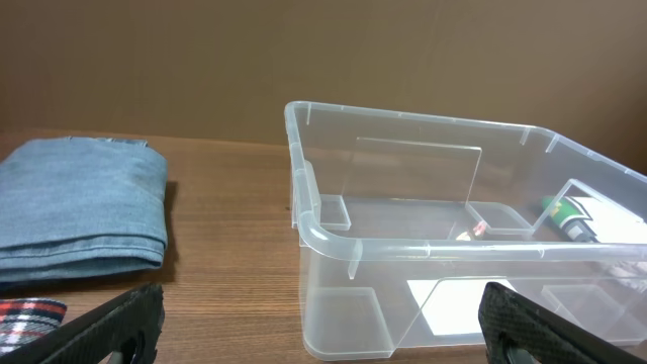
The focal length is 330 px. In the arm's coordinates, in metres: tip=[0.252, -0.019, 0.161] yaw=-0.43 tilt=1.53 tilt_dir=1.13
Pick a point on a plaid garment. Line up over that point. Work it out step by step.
Plaid garment: at (30, 314)
Where the gripper would land: below the image
Error right in the image ≈ -0.174 m
Error up in the image ≈ 0.077 m
Image right, in the arm's axes = (cos(yaw), sin(yaw)) = (cos(-0.43), sin(-0.43)) = (0.909, -0.417)
Image up, in the arm's axes = (-sin(yaw), cos(yaw)) = (0.417, 0.909)
Move = error right × image right + error up × image up = -0.174 × (0.909, -0.417) + 0.077 × (0.417, 0.909) = (-0.126, 0.143) m
New position = tip + move = (0.252, -0.019) + (-0.126, 0.143) = (0.126, 0.124) m
Length of the move = √((-0.126)² + 0.143²) = 0.191 m
Lined up already (within 0.02 m)? 0.191 ≥ 0.02, so no
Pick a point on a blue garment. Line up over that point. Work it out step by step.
Blue garment: at (84, 183)
Where the gripper would land: below the image
Error right in the image ≈ -0.235 m
Error up in the image ≈ 0.229 m
Image right, in the arm's axes = (cos(yaw), sin(yaw)) = (cos(-0.43), sin(-0.43)) = (0.909, -0.417)
Image up, in the arm's axes = (-sin(yaw), cos(yaw)) = (0.417, 0.909)
Move = error right × image right + error up × image up = -0.235 × (0.909, -0.417) + 0.229 × (0.417, 0.909) = (-0.118, 0.306) m
New position = tip + move = (0.252, -0.019) + (-0.118, 0.306) = (0.134, 0.287) m
Length of the move = √((-0.118)² + 0.306²) = 0.328 m
Lined up already (within 0.02 m)? 0.328 ≥ 0.02, so no
